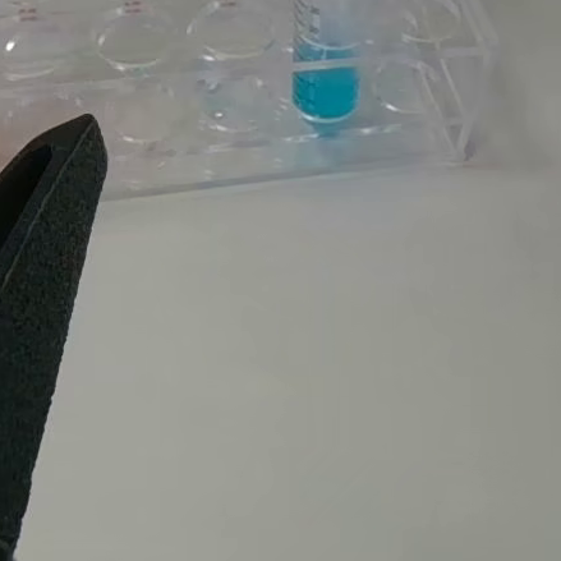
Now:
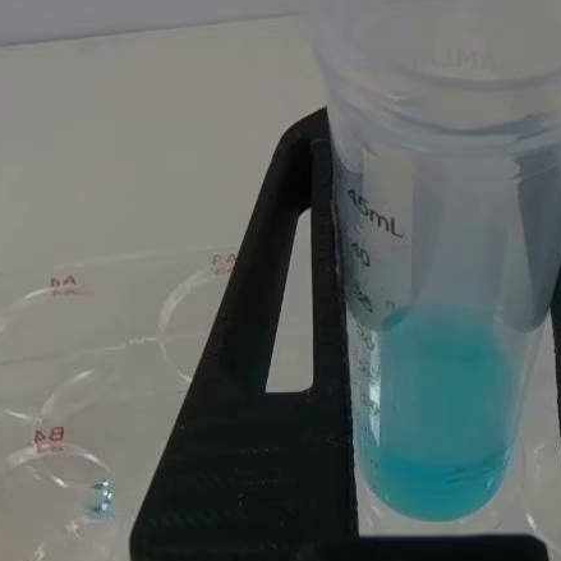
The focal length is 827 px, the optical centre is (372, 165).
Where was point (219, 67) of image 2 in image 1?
out of view
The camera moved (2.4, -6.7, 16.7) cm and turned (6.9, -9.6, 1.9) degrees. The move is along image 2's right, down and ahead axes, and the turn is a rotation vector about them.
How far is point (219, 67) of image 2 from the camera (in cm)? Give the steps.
Same point in image 1: out of view, so can't triangulate
Depth by eye ≈ 34.6 cm
